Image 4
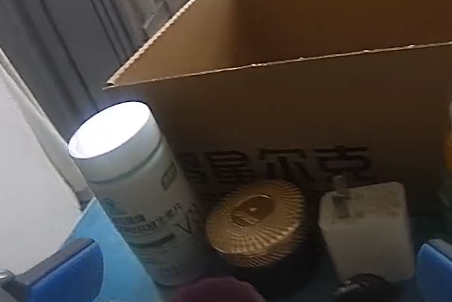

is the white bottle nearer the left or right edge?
left

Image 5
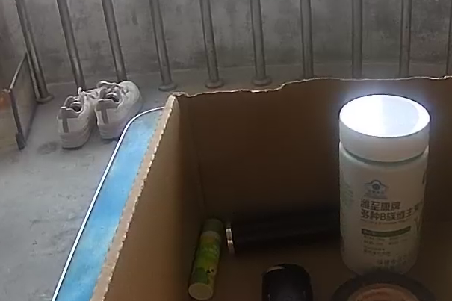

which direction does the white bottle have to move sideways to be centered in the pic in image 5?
left

